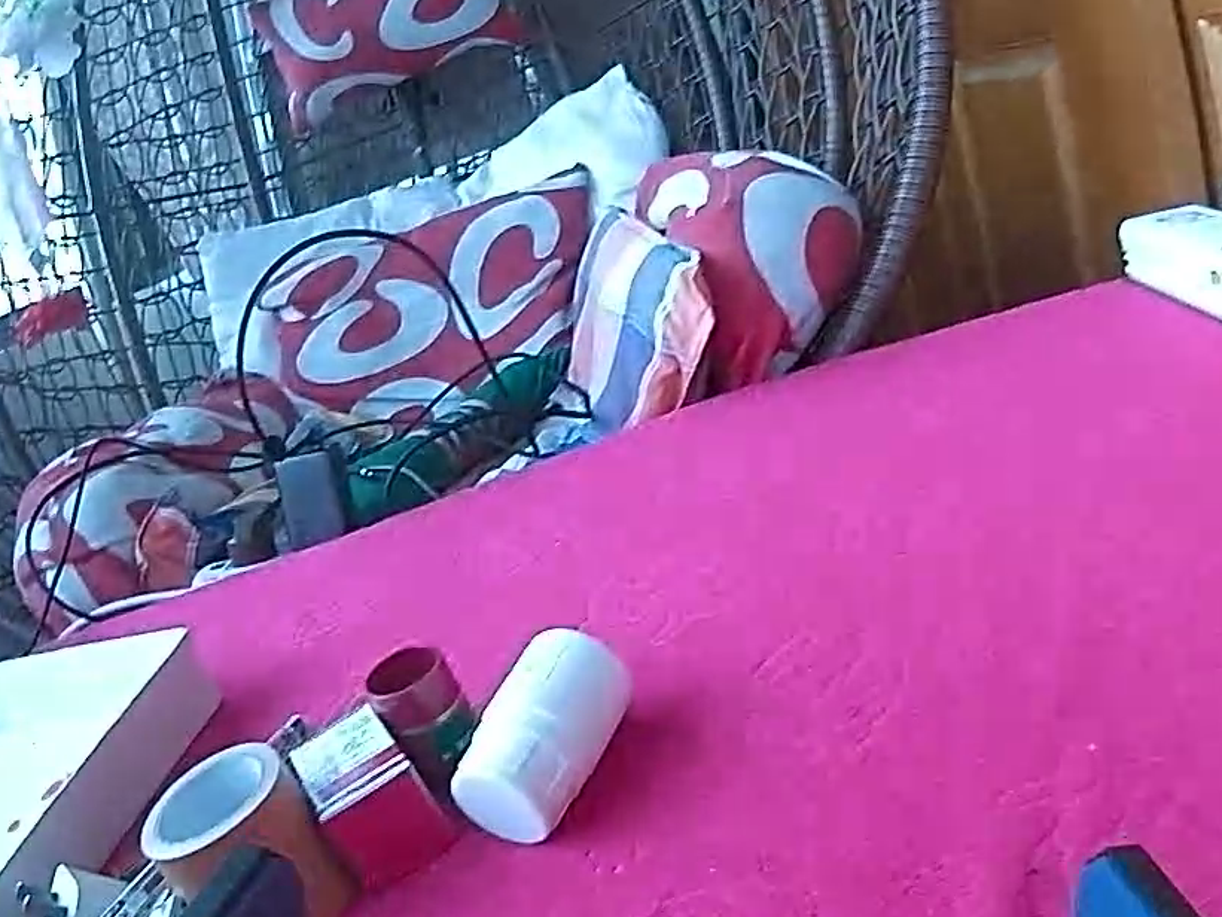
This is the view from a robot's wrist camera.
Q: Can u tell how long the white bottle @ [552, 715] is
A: 6.6 cm.
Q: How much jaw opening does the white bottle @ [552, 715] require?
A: 3.5 cm.
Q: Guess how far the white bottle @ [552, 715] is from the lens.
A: 25.7 cm.
